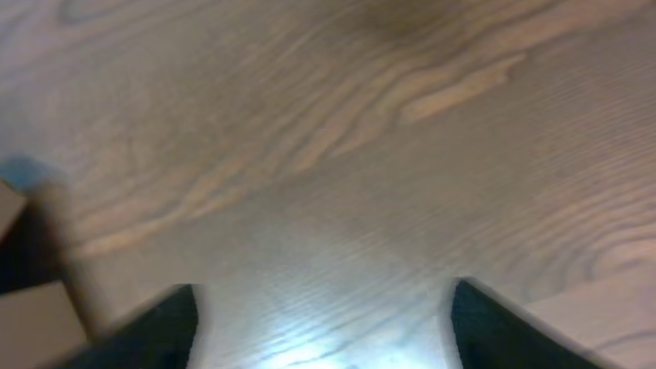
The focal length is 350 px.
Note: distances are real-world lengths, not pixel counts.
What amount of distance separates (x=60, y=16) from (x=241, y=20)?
8.20 inches

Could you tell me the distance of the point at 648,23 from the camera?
0.284 metres

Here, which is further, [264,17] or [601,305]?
[264,17]

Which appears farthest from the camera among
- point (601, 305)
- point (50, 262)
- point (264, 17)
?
point (50, 262)

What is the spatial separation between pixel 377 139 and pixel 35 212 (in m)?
0.370

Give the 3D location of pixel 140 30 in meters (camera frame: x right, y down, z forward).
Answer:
(-0.195, -0.160, 0.351)

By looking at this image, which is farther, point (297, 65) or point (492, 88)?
point (297, 65)

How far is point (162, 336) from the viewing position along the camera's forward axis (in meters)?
0.070

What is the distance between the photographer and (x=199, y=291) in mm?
333

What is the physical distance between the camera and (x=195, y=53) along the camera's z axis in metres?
0.341

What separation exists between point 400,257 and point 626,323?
0.604 ft

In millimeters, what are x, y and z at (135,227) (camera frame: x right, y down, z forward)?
(-195, 43, 345)

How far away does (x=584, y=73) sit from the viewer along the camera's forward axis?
0.290 m

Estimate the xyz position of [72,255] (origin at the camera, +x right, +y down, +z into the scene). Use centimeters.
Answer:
(-26.8, 7.5, 35.5)

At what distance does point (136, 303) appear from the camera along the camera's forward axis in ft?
1.125

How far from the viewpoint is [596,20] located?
0.289 metres

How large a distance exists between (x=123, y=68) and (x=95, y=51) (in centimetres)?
3.9

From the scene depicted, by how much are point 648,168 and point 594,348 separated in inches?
5.99

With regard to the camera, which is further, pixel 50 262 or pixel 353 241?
pixel 50 262

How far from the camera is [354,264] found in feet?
1.027

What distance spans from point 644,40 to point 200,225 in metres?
0.417

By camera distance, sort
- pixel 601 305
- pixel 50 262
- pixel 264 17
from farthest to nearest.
pixel 50 262 > pixel 264 17 > pixel 601 305

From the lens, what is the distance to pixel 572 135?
0.951 feet
